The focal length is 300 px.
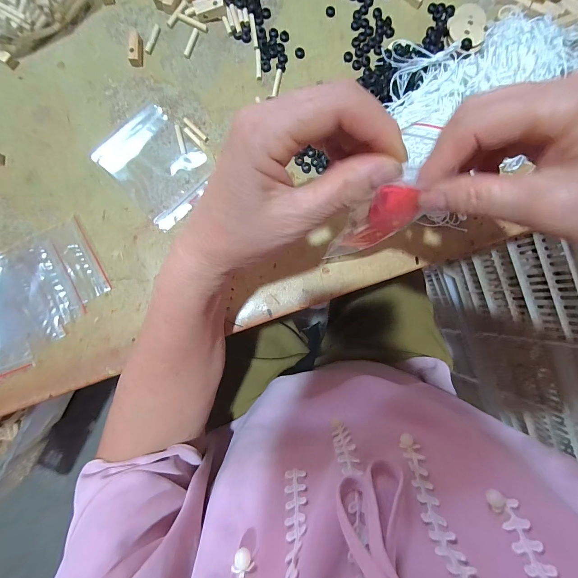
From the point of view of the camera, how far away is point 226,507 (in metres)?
0.215

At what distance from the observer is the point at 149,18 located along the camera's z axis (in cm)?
30.9

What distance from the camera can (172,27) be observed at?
1.008ft

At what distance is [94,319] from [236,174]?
9.09 inches

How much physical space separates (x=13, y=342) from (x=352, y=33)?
45.5cm

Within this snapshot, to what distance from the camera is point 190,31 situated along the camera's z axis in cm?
30.8

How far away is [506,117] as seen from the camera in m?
0.136

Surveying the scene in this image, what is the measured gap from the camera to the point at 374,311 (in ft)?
1.609

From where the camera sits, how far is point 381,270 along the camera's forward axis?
0.298 metres

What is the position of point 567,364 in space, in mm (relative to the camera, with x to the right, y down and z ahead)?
(459, 124, 496)

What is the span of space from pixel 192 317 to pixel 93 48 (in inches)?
12.24

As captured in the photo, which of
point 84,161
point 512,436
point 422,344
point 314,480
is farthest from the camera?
point 422,344

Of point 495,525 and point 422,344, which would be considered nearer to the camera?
point 495,525

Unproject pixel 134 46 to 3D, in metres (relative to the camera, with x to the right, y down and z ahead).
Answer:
(-0.152, -0.239, 0.297)

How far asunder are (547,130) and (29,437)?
3.323ft

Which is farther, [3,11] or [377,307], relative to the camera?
[377,307]

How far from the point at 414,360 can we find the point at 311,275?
0.244 meters

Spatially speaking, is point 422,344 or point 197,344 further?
point 422,344

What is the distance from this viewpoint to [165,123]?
0.302m

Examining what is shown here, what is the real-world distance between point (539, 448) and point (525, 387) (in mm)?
457

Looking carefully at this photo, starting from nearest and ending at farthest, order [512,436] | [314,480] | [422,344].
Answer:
[314,480], [512,436], [422,344]

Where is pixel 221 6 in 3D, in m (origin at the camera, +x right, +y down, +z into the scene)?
(-0.067, -0.281, 0.300)

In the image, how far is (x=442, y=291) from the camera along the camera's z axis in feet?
2.592
